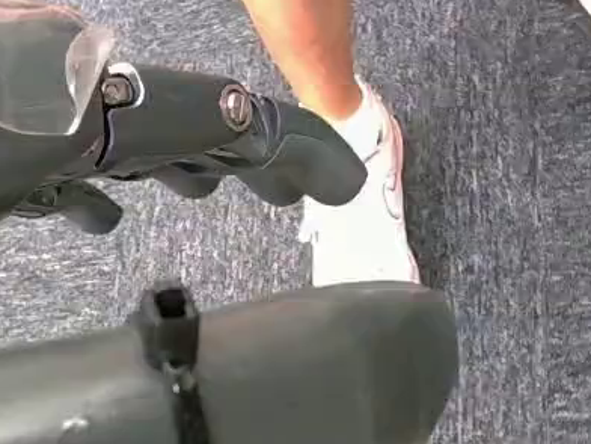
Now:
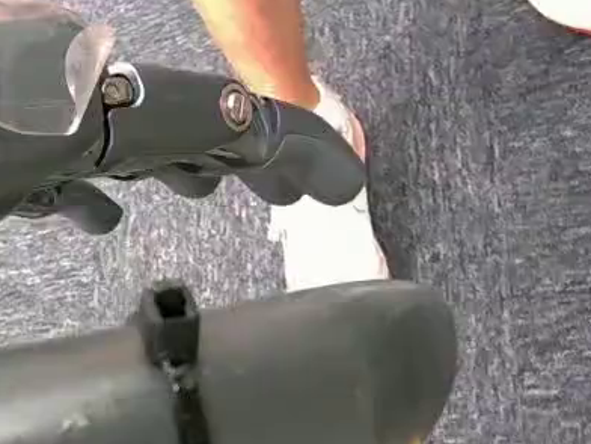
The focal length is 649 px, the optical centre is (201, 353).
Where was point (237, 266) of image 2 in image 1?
[263, 265]
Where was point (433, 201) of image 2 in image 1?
[470, 210]
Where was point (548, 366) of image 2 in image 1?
[580, 388]
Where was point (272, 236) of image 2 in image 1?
[301, 236]
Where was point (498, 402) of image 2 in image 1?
[525, 422]
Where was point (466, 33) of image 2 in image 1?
[515, 38]
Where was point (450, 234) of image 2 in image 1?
[486, 246]
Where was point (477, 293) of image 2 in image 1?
[510, 308]
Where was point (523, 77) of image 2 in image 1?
[573, 87]
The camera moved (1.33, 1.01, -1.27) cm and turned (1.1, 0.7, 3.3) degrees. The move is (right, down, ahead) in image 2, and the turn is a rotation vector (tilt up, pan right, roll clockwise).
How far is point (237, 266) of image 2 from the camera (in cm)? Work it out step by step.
In image 1: (263, 265)
Lens distortion: small
With the camera's turn undone = (263, 265) rotated by (-1.1, -0.7, -3.3) degrees = (250, 275)
Parallax in x = 250 - 237 = 13 px
Pixels from centre = 250 - 201 = 49 px
Depth = (focal length * move right - pixels from centre * move ahead) / parallax = (649 * 1.33 - 49 * (-1.27)) / 13 = (863.17 - (-62.23)) / 13 = 925.4 / 13 = 71.2 cm
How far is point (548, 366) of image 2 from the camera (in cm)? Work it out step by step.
In image 1: (580, 388)
Lens distortion: small
With the camera's turn undone = (580, 388) rotated by (-1.1, -0.7, -3.3) degrees = (572, 379)
Parallax in x = 572 - 548 = 24 px
Pixels from centre = 572 - 201 = 371 px
Depth = (focal length * move right - pixels from centre * move ahead) / parallax = (649 * 1.33 - 371 * (-1.27)) / 24 = (863.17 - (-471.17)) / 24 = 1334.34 / 24 = 55.6 cm
